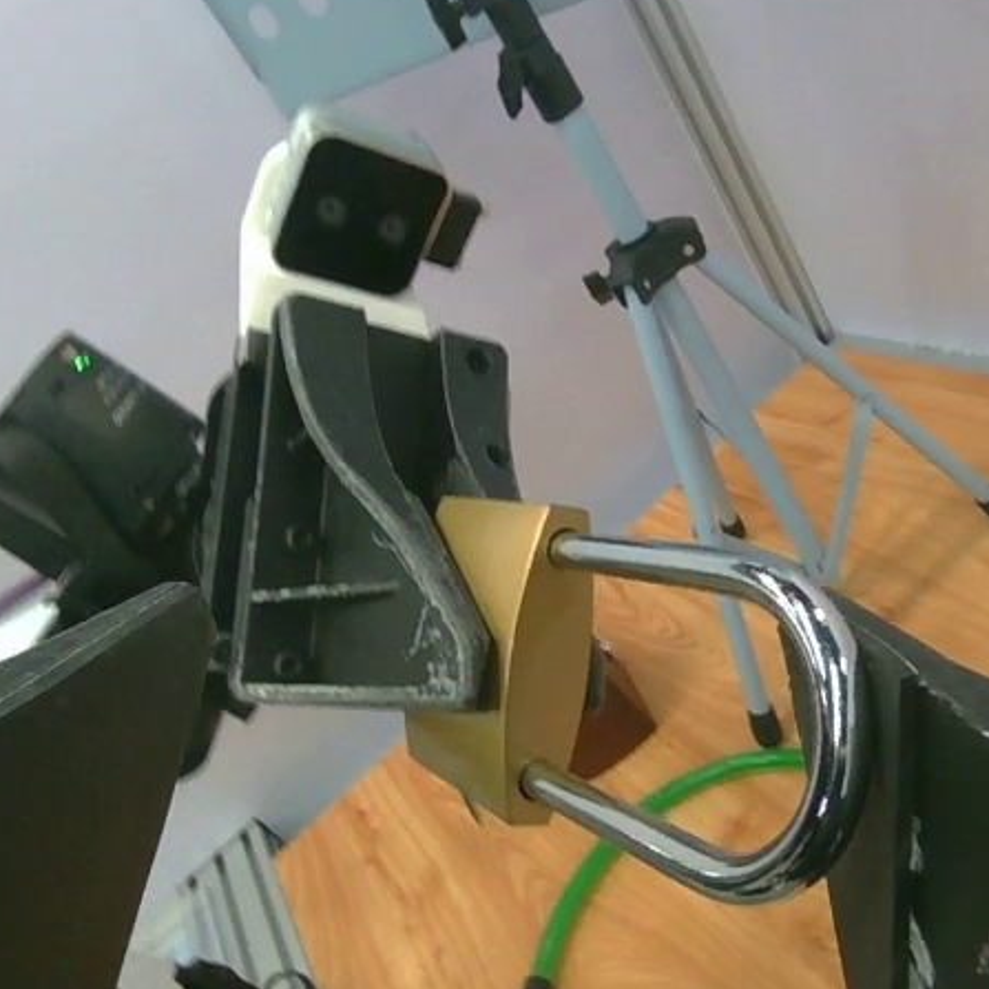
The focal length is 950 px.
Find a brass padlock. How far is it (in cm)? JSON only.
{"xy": [472, 746], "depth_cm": 17.2}
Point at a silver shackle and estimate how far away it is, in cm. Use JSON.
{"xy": [760, 875], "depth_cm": 11.9}
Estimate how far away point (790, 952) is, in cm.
51.5
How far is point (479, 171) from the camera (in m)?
0.801
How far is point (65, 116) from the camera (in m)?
0.661
